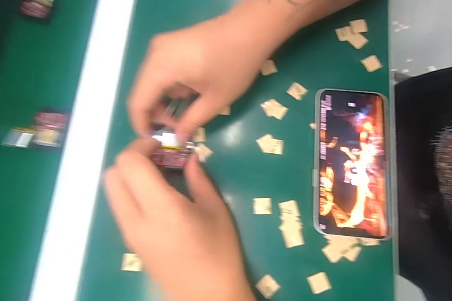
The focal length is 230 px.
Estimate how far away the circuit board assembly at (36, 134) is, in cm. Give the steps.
Opposite edges: (5, 135), (65, 134)
True size across the line of sight ≈ 6.2 cm
Size in pixels = sqrt((65 - 5)^2 + (135 - 134)^2) = 60 px
Distance = focal length * true size / size in pixels = 230 * 6.2 / 60 = 23.8 cm
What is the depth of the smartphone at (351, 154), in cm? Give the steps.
Opposite edges: (349, 90), (351, 236)
True size across the line of sight ≈ 14.6 cm
Size in pixels = sqrt((351 - 349)^2 + (236 - 90)^2) = 146 px
Distance = focal length * true size / size in pixels = 230 * 14.6 / 146 = 23.0 cm
